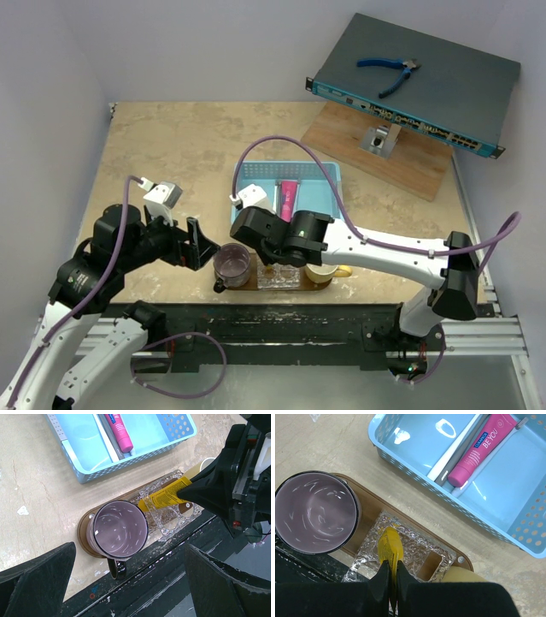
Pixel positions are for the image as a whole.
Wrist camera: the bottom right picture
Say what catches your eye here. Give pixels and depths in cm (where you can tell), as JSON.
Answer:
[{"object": "tray", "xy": [367, 505], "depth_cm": 27.6}, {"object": "yellow tube", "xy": [389, 544]}, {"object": "basket", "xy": [509, 536], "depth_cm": 25.6}]

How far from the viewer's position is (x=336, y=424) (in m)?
0.286

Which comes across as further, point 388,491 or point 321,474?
point 388,491

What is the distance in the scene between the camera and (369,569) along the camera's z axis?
0.670ft

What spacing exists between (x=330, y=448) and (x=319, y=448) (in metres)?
0.017

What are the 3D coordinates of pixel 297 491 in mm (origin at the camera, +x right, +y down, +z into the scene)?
(-130, -28, 203)

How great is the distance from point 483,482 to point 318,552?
0.935 ft

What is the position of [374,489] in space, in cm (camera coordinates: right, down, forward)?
(-6.1, -4.3, 30.3)

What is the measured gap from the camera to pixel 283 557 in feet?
0.933

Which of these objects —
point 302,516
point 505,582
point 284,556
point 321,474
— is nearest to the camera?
point 321,474

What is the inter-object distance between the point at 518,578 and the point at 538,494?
15.9 cm

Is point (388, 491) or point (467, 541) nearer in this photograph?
point (388, 491)

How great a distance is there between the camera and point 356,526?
0.189 meters

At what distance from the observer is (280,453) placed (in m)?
0.274

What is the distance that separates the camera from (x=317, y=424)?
281 millimetres

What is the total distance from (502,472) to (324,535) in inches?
12.33

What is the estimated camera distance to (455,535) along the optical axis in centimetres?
33.2

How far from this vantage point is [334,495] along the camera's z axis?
0.255m
